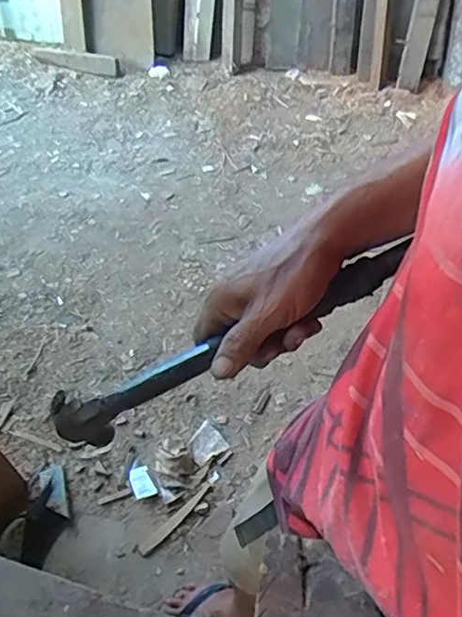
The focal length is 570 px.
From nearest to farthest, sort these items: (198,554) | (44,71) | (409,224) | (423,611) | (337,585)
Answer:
(423,611), (337,585), (409,224), (198,554), (44,71)

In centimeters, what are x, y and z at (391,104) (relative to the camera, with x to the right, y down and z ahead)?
(61.8, -78.1, 225.8)

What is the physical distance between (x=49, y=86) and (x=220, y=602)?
2.271 meters

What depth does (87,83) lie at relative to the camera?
99.73 inches

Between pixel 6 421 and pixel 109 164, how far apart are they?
105.8cm

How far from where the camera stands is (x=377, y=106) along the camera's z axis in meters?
2.272

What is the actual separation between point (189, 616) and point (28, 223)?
1.306m

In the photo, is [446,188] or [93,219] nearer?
[446,188]

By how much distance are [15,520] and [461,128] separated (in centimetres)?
121.4

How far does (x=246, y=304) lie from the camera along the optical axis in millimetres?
433

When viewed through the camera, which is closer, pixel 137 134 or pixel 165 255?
pixel 165 255

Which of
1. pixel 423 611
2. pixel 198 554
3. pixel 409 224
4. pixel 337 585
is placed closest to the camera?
pixel 423 611

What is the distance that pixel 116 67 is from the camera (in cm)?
257.6

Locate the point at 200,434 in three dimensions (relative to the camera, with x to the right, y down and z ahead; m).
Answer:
(-0.072, 0.303, 1.351)

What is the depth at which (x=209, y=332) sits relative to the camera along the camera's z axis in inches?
18.23

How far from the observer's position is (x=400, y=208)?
17.29 inches

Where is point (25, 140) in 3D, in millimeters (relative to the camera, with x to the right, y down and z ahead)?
(-783, -634, 2216)

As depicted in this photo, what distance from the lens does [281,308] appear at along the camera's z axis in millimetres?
420

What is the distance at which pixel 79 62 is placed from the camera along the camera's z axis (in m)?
2.653

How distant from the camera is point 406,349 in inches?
10.64

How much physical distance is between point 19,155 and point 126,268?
770 millimetres

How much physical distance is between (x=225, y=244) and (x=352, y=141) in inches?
28.73
